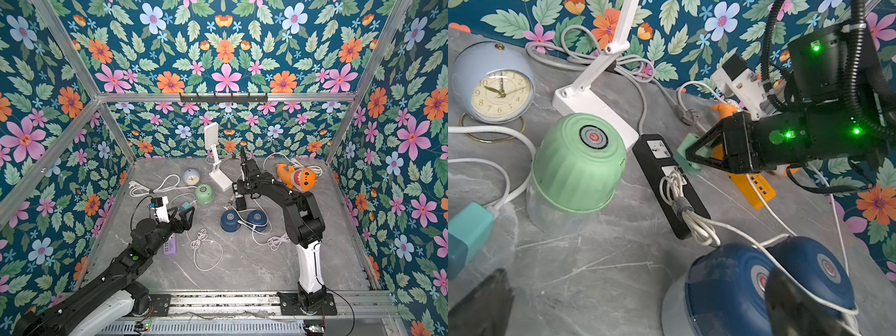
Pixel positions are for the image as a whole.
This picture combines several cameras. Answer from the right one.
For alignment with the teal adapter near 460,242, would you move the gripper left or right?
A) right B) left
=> B
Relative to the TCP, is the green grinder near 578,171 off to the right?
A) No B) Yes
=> A
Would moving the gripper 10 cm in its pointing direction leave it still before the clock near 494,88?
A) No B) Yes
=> B
